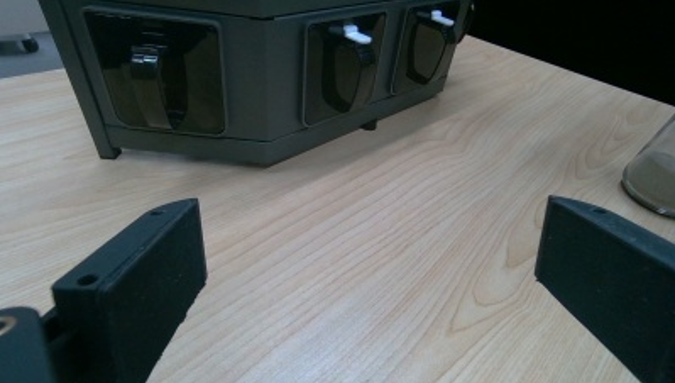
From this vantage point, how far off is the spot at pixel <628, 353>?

7.5 cm

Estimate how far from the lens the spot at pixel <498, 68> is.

62.4 cm

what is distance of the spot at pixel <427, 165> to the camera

38.1 cm

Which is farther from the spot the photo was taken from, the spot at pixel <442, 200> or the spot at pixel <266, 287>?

the spot at pixel <442, 200>

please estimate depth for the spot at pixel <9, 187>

29.9 cm

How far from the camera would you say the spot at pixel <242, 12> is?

25.7 cm

